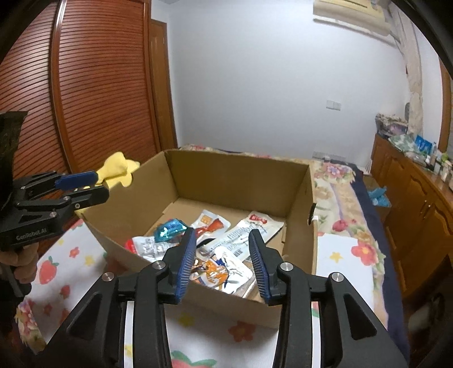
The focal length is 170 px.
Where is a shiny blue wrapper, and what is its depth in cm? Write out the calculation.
Position in the image: (169, 228)
Opposite edges: (165, 222), (173, 238)
Apparent span = sqrt((173 - 165)**2 + (238 - 222)**2) = 18 px
Actual span ~ 2.9 cm
Distance = focal length * actual span / apparent span = 170 * 2.9 / 18 = 27.4 cm
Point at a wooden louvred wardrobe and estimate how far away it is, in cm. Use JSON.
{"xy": [93, 84], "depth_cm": 62.2}
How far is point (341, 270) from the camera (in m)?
0.22
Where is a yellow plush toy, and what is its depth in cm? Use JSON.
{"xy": [117, 168], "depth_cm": 66.3}
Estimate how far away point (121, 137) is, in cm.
92.0
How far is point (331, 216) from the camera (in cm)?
70.6
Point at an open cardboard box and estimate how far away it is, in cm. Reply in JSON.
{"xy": [237, 175], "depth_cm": 33.5}
